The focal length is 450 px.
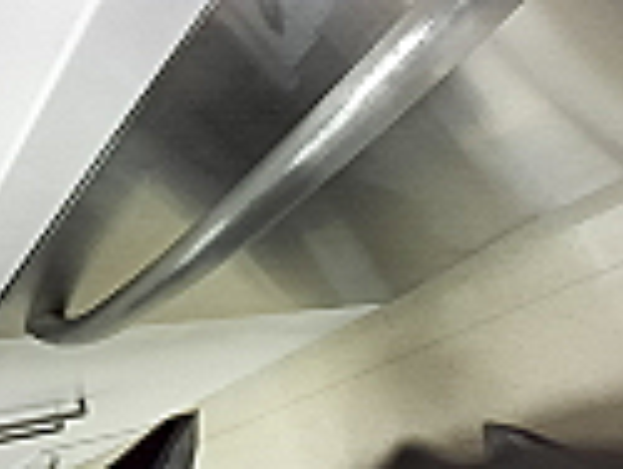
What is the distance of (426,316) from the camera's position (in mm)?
949

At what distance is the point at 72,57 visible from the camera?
0.539 feet

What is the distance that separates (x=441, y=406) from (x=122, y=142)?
2.855ft

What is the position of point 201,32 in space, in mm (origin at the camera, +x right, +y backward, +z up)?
(-44, -178, 81)

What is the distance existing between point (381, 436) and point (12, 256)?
904 millimetres

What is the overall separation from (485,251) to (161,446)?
2.845 feet

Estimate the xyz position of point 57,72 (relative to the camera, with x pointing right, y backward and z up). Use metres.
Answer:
(-0.098, -0.167, 0.063)

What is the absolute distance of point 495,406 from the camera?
2.790 ft

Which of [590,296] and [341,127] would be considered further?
[590,296]

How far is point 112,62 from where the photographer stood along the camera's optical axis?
17.3 centimetres

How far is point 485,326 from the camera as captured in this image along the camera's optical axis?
87.4cm

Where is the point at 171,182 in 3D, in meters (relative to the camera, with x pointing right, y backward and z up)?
(-0.081, -0.257, 0.031)

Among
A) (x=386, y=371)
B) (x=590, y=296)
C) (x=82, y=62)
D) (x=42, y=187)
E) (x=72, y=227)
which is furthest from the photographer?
(x=386, y=371)

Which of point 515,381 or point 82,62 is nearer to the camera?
point 82,62

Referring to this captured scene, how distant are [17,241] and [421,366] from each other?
2.772 ft

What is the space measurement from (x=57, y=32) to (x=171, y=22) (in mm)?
40

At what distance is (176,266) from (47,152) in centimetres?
8.3

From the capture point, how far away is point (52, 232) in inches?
10.02

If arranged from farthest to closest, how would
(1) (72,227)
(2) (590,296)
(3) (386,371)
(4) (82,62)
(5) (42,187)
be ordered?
1. (3) (386,371)
2. (2) (590,296)
3. (1) (72,227)
4. (5) (42,187)
5. (4) (82,62)

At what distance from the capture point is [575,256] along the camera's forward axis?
0.797m

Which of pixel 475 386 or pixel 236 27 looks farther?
pixel 475 386

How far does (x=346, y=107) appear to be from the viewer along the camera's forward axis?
0.558 ft

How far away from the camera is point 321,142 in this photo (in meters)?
0.179
